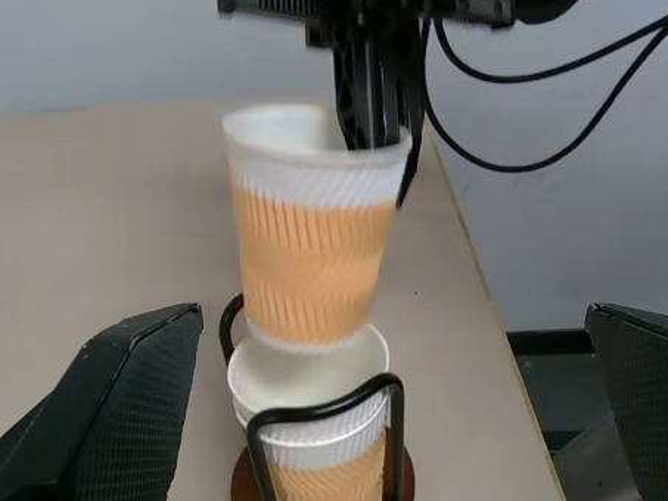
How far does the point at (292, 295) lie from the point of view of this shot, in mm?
About 226 mm.

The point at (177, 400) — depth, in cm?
Around 8.9 cm.

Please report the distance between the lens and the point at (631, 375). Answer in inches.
Depth: 3.5 in.

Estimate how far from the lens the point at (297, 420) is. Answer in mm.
Its depth is about 215 mm.

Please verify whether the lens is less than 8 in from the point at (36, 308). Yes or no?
no

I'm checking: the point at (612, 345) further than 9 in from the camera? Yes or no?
no

